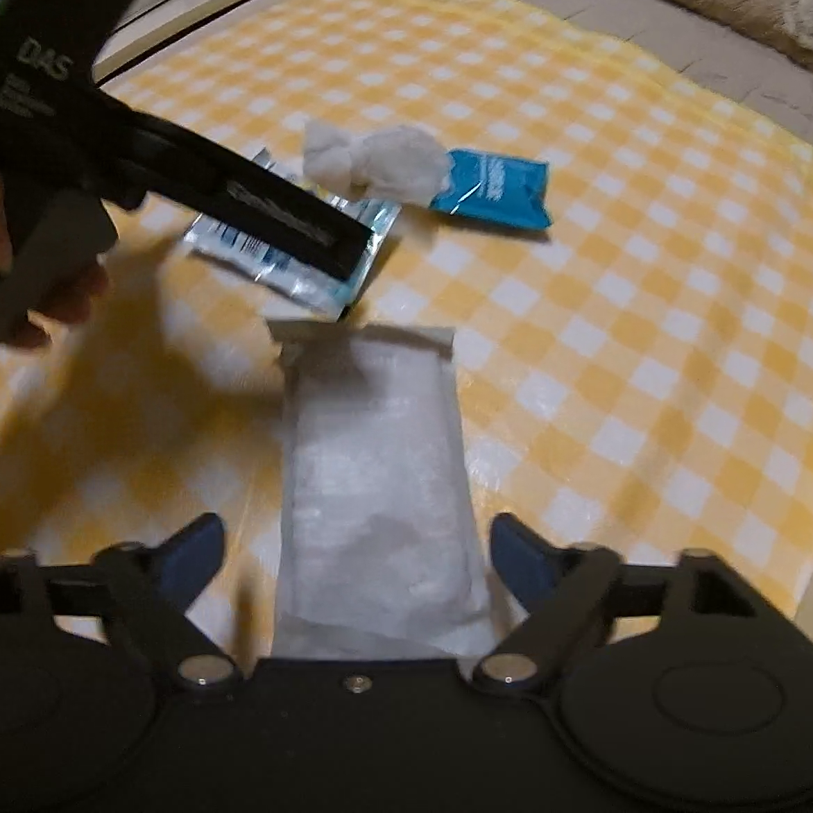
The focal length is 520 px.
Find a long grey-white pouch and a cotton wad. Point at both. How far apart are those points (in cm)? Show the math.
Long grey-white pouch: at (374, 466), depth: about 19.6 cm
Cotton wad: at (370, 161), depth: about 25.1 cm
Gap across the image: about 14.9 cm
Depth gap = 25.1 - 19.6 = 5.5 cm
Straight-line distance = sqrt(gap across the image^2 + depth gap^2) = sqrt(14.9^2 + 5.5^2) = 15.9 cm
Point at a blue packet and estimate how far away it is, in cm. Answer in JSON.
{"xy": [492, 188], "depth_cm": 25.4}
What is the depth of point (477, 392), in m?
0.216
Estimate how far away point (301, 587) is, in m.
0.175
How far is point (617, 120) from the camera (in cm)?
30.1
